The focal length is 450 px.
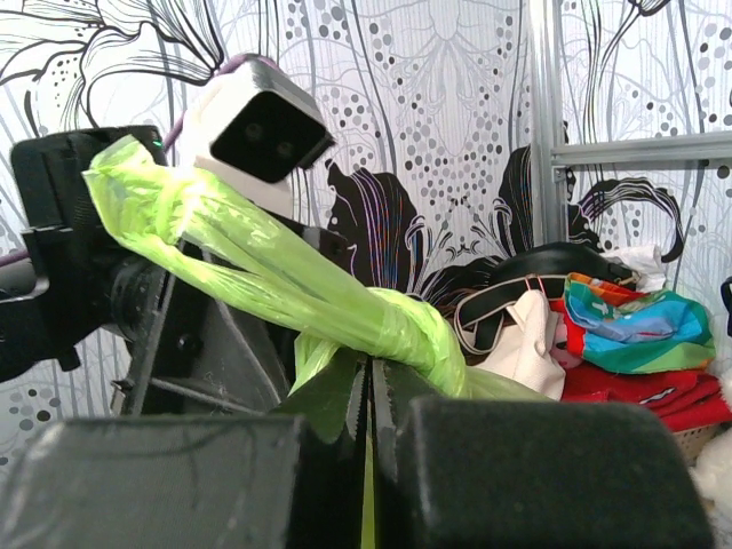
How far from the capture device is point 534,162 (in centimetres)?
81.7

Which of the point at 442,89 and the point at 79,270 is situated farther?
the point at 442,89

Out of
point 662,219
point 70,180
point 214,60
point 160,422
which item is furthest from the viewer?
point 662,219

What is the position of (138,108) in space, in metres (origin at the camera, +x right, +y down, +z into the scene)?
(-0.291, -0.220, 0.560)

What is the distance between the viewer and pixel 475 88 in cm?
73.8

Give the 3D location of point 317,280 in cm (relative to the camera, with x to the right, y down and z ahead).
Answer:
(-1.3, 0.0, 11.6)

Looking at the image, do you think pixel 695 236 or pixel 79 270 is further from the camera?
pixel 695 236

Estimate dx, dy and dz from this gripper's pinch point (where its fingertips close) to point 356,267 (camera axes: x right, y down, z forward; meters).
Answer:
(-0.019, -0.041, 0.584)

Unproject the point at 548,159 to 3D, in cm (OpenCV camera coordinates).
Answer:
(32.6, -21.9, 79.9)

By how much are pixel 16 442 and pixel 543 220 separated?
90.9 cm

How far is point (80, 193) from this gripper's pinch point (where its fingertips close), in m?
0.150

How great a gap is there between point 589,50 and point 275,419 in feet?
2.739

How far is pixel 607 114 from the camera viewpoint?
691 mm

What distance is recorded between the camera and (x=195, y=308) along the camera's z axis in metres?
0.167

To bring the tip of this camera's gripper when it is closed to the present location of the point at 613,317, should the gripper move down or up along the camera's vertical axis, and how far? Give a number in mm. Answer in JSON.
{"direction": "down", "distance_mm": 34}

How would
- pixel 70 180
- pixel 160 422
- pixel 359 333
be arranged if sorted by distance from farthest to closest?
pixel 70 180
pixel 359 333
pixel 160 422

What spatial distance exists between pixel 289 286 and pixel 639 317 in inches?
25.52

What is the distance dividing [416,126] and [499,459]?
0.734 meters

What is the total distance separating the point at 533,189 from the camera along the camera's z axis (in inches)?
32.81

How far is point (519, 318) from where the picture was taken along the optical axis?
0.632 meters

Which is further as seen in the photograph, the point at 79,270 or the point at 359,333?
the point at 79,270

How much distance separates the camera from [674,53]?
1.913 feet

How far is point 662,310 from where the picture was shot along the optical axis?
0.623 meters

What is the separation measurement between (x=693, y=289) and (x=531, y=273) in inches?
8.98

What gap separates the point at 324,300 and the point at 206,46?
58.9cm

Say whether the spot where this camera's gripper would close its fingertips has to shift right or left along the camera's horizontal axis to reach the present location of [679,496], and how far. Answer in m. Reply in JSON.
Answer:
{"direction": "right", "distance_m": 0.022}

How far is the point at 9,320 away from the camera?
194 millimetres
